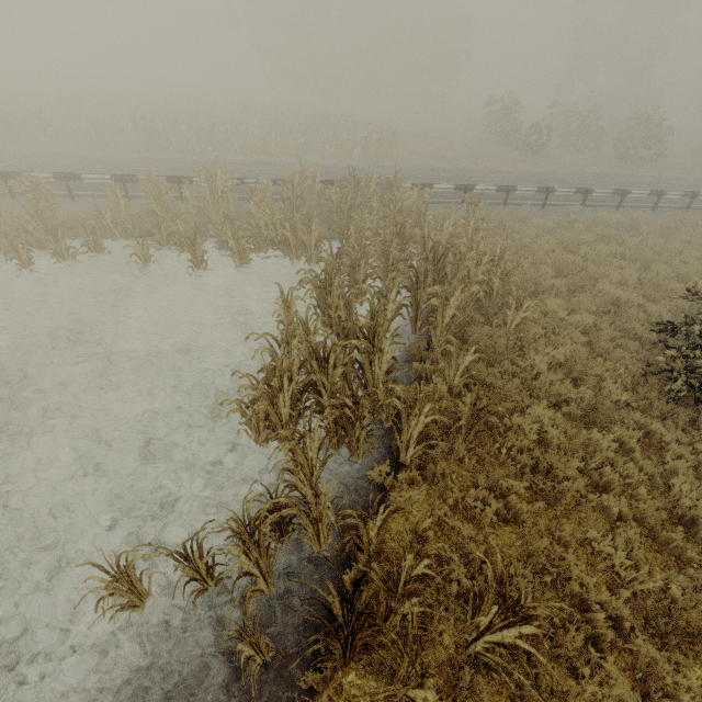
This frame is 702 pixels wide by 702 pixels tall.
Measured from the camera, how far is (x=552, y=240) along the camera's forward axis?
42.1 ft

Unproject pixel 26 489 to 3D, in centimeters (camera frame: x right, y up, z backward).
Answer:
(-511, -219, -554)

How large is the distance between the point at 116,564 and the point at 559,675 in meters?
4.69

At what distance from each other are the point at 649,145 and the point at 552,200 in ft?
55.8

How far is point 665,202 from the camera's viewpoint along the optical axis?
18391 mm

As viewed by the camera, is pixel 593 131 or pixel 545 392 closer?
pixel 545 392

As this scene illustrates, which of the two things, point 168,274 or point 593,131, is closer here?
point 168,274

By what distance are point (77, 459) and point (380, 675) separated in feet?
18.7

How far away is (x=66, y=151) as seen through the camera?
19.2 metres

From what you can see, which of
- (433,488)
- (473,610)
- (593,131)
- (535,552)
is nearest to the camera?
(473,610)

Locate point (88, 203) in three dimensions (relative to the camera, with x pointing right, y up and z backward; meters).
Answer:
(-10.14, 5.69, -13.55)

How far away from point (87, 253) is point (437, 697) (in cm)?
1321

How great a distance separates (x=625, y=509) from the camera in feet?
16.6

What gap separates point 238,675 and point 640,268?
14946 mm

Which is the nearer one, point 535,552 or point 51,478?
point 535,552

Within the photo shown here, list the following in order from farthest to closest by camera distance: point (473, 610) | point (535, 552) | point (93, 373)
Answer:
point (93, 373) → point (535, 552) → point (473, 610)

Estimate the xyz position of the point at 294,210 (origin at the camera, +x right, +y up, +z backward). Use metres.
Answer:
(-2.11, 5.27, -13.13)

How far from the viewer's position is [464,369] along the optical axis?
6.60 metres

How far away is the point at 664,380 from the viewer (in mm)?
7000

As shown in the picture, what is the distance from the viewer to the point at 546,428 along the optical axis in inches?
236

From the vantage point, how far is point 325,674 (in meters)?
3.49
